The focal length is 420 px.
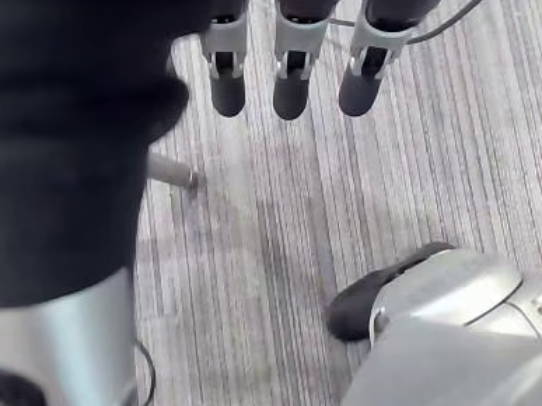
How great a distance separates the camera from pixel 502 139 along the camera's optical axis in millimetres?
549

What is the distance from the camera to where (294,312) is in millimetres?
603

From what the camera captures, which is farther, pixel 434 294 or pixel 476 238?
pixel 476 238

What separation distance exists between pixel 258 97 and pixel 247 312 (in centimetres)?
31.3

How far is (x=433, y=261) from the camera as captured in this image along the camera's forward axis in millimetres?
256

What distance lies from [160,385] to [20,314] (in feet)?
2.117

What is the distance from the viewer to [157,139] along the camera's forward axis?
0.063 meters

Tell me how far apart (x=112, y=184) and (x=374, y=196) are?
1.765 feet

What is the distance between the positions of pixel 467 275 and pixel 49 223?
0.222 metres

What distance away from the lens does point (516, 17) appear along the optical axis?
1.816ft

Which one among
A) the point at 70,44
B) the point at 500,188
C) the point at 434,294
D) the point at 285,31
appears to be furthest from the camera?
the point at 500,188

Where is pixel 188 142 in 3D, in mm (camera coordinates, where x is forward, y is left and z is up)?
(637, 127, 93)

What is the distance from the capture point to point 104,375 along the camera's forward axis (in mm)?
74

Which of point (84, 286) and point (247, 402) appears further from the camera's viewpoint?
point (247, 402)

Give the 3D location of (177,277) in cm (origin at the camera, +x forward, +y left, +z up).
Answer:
(63.8, 14.3, -11.4)

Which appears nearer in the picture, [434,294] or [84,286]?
[84,286]

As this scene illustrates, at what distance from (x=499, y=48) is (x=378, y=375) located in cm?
53.7

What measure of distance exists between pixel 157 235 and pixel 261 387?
0.266m

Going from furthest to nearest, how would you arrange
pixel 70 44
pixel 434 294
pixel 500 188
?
pixel 500 188 → pixel 434 294 → pixel 70 44

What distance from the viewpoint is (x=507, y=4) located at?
0.556 metres

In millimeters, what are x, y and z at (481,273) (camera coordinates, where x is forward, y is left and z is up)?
(232, -107, -36)

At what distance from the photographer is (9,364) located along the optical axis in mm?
67

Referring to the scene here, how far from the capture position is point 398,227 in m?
0.567
